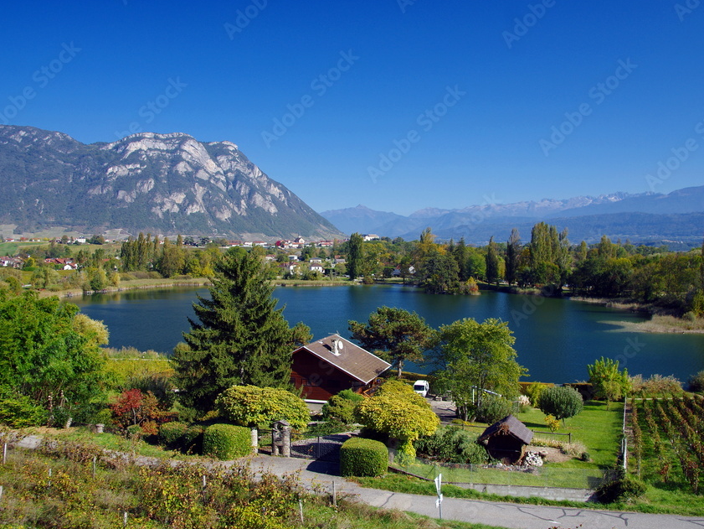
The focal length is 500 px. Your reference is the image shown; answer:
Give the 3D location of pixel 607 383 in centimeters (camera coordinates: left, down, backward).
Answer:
(-1361, 635, -2630)

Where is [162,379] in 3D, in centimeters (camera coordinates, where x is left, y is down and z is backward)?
(941, 573, -2487)

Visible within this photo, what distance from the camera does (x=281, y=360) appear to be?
69.1 feet

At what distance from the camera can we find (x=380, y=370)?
26.6m

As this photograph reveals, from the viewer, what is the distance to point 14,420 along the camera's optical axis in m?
15.4

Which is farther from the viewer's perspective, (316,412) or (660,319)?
(660,319)

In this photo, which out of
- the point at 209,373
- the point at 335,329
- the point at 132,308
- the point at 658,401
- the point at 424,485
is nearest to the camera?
the point at 424,485

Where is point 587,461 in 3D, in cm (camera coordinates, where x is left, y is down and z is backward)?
(-743, 622, -1558)

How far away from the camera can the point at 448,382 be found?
898 inches

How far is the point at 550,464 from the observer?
1522 cm

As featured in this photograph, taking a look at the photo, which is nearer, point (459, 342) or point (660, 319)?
point (459, 342)

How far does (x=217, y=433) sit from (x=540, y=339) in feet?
124

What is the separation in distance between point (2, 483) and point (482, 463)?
11838 millimetres

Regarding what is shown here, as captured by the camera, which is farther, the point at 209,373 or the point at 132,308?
the point at 132,308

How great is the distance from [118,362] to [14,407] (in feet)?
49.6

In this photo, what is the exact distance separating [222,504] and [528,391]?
2189 centimetres

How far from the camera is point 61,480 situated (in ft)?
28.8

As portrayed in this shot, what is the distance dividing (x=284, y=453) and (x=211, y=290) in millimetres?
8457

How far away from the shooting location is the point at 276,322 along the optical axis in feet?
69.4

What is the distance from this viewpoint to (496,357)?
23146 millimetres

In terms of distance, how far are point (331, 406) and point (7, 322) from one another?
1162cm

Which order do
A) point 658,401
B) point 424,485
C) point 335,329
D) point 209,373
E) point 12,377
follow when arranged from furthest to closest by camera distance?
1. point 335,329
2. point 658,401
3. point 209,373
4. point 12,377
5. point 424,485

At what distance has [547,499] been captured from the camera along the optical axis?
12.1m
